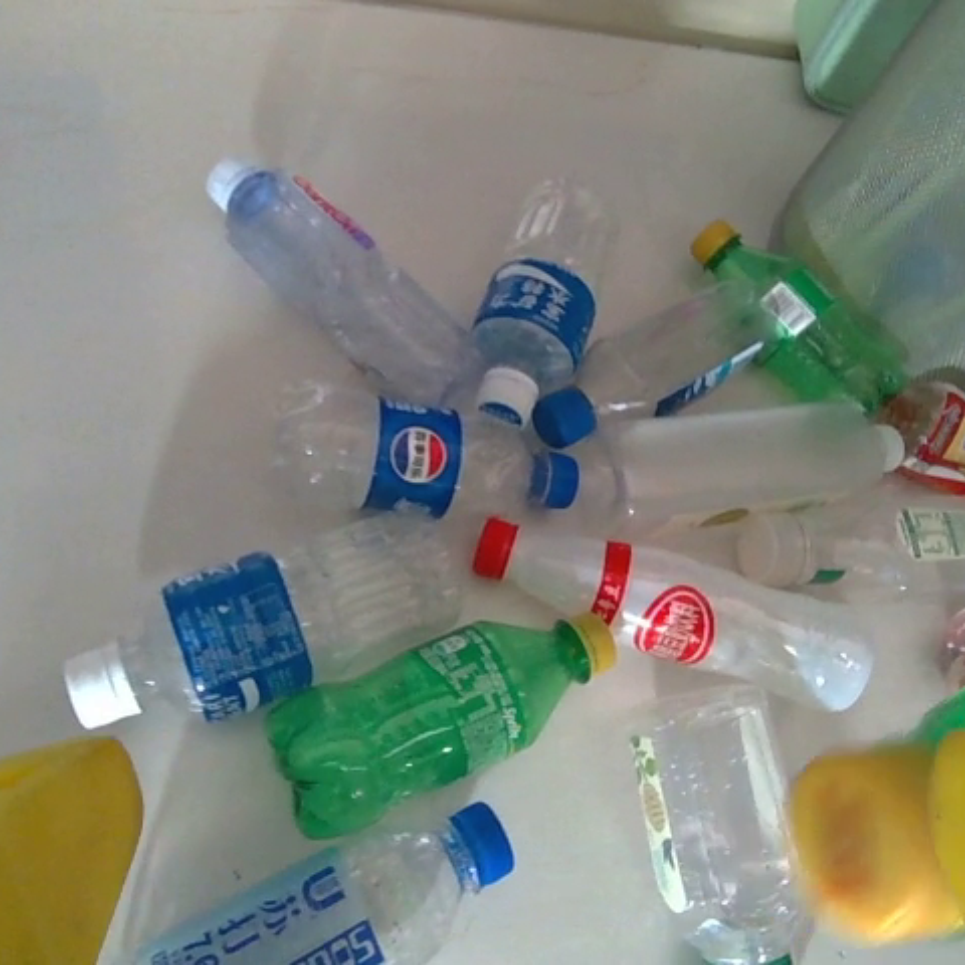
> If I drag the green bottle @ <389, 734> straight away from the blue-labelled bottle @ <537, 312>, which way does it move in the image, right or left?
left
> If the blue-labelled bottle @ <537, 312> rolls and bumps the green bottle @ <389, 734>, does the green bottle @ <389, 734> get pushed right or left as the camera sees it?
left
